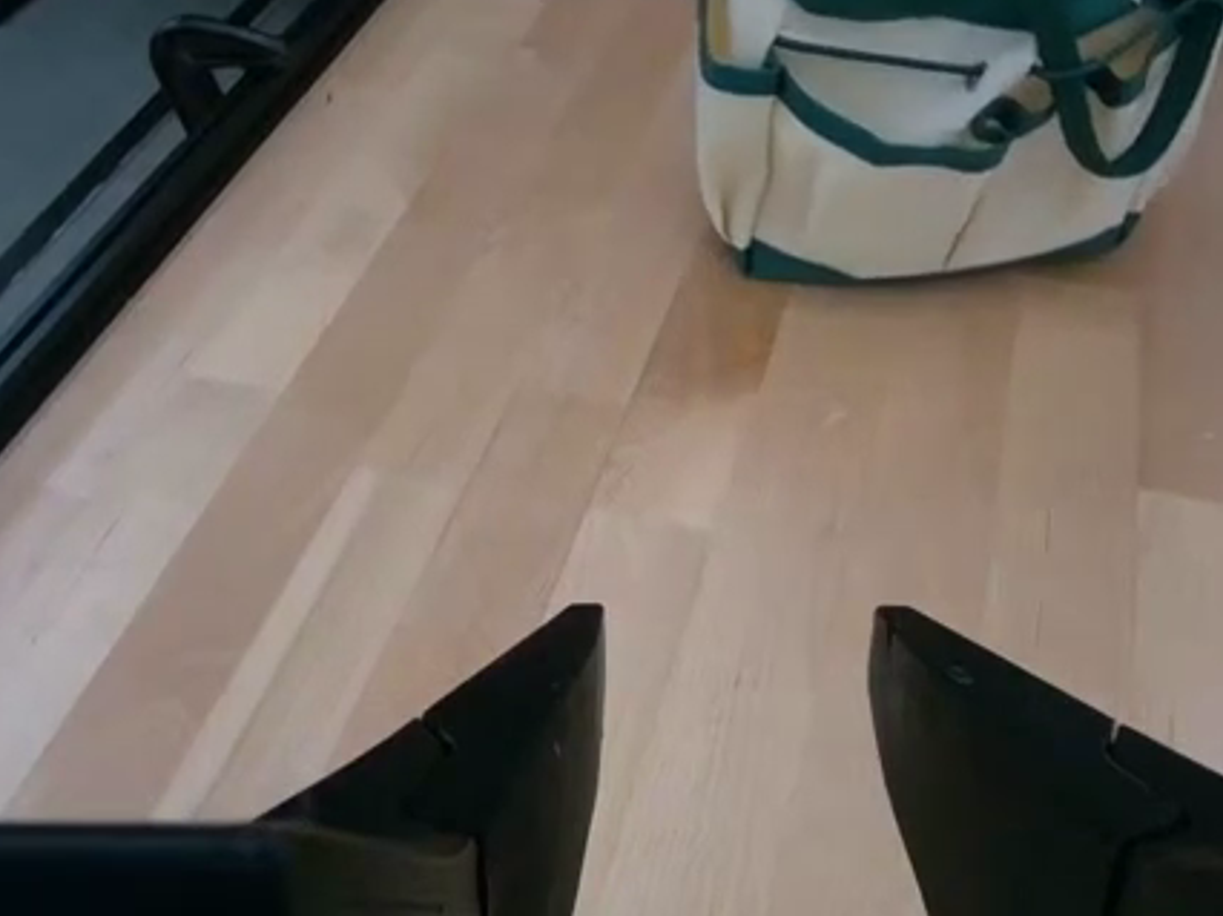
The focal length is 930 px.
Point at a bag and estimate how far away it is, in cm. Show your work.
Location: (891, 73)
Endpoints: (699, 120), (1195, 120)
Span in the image = 1195 - 699 = 496 px
Actual span ≈ 17.7 cm
Depth = focal length * actual span / span in the image = 930 * 17.7 / 496 = 33.2 cm
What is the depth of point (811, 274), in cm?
39.1
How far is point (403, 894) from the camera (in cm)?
4.4
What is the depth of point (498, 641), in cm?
31.1
